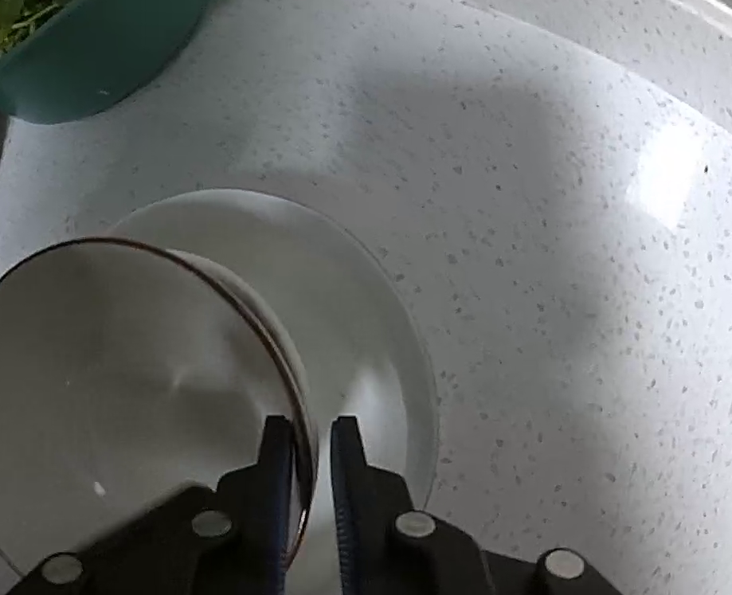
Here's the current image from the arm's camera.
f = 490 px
In this image, the depth of the spot at pixel (659, 517) is roughly 15.6 cm.
The camera sees the spot at pixel (185, 154) at a depth of 22.5 cm.
The estimated depth of the spot at pixel (150, 422) from the camera is 15.6 cm.
Measured from the camera, the spot at pixel (545, 328) is 17.8 cm away.
Judging by eye, the spot at pixel (502, 185) is 19.1 cm from the camera.
